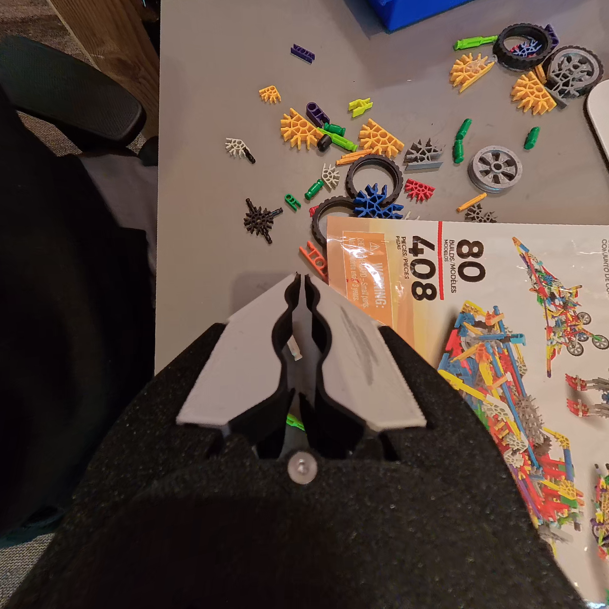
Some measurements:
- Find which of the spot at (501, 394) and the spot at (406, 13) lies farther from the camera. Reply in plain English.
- The spot at (406, 13) is further away.
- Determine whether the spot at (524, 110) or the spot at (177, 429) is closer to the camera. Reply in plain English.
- The spot at (177, 429), it seems.
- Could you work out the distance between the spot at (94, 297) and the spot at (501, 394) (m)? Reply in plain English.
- Roughly 0.328 m in a straight line.
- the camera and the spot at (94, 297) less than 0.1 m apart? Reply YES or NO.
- NO
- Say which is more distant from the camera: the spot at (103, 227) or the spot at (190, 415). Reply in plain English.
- The spot at (103, 227) lies farther out.
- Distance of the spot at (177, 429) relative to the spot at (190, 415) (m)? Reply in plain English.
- About 0.004 m apart.
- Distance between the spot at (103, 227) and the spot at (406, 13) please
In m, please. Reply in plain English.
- Estimated: 0.349 m.
